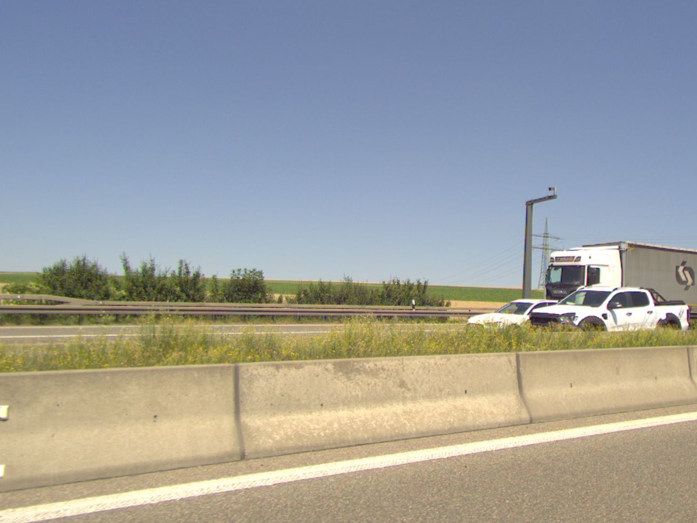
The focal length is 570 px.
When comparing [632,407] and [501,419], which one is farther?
[632,407]

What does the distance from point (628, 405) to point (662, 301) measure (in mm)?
9647

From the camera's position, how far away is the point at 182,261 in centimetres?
2840

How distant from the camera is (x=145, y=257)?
2764cm

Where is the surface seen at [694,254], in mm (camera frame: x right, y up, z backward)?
(17795, 363, -28238)

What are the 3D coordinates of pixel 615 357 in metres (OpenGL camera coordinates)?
(3.74, -1.28, -7.67)

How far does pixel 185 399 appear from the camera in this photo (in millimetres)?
5023

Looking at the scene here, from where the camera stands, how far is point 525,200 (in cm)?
3689

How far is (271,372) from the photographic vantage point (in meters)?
5.47

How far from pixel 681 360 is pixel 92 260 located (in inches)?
990

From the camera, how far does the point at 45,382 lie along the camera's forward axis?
4631mm

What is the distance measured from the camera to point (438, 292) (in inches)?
1364

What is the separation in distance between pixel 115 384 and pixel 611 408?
6.04 m

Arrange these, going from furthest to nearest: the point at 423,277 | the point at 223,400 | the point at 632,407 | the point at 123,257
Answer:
the point at 423,277
the point at 123,257
the point at 632,407
the point at 223,400

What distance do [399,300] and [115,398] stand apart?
94.0 ft

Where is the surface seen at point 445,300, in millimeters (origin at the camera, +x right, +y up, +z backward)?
(6114, -2358, -35188)

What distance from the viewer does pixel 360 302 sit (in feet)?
95.1

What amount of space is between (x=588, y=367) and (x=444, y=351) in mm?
1988

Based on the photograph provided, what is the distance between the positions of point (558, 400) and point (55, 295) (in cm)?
2394

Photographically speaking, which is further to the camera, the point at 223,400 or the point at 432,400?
the point at 432,400

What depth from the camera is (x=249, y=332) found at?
7692mm

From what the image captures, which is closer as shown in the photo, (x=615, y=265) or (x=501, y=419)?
(x=501, y=419)

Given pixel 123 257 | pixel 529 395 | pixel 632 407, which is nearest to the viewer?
pixel 529 395
